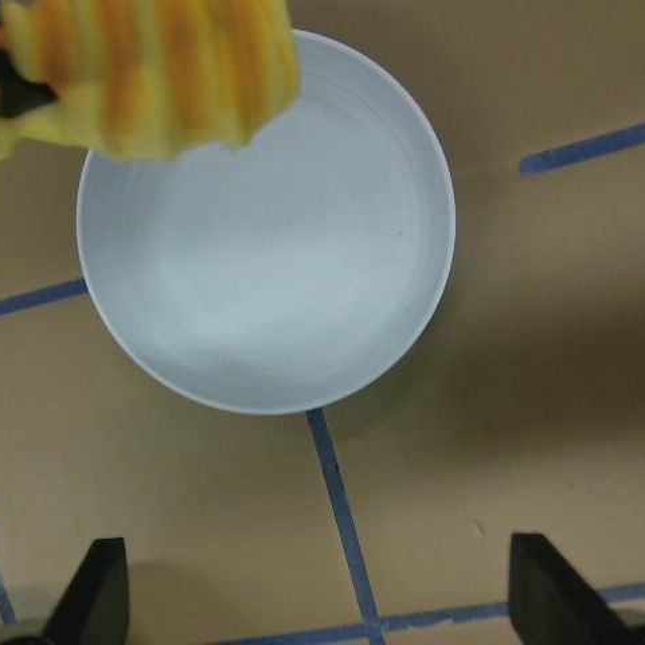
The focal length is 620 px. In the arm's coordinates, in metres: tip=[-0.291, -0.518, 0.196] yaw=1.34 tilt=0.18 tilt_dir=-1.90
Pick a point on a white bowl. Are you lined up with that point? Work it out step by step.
White bowl: at (266, 276)
Going straight down, the gripper lands at: (352, 393)
Offset right in the image ≈ -0.046 m
Offset up in the image ≈ 0.066 m
Image right, in the arm's axes = (cos(yaw), sin(yaw)) = (cos(1.34), sin(1.34)) = (0.229, 0.973)
Image up, in the arm's axes = (-sin(yaw), cos(yaw)) = (-0.973, 0.229)
Move = offset right * image right + offset up * image up = -0.046 * (0.229, 0.973) + 0.066 * (-0.973, 0.229) = (-0.075, -0.030) m
Target = tip + move = (-0.291, -0.518) + (-0.075, -0.030) = (-0.366, -0.548) m
Length of the move = sqrt((-0.075)^2 + (-0.030)^2) = 0.081 m
Lined up (within 0.02 m)? 0.081 >= 0.02, so no
